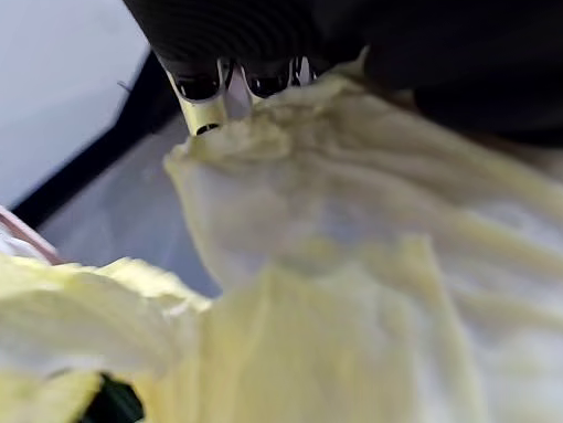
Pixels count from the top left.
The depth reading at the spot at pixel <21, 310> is 13.8 centimetres.
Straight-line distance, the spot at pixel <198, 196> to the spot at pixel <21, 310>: 9.7 centimetres.
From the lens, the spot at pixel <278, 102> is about 11.2 centimetres away.
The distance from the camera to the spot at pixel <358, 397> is 8.8 centimetres.
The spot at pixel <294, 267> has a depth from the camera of 9.9 centimetres.
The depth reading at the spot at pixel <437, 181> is 9.6 centimetres.
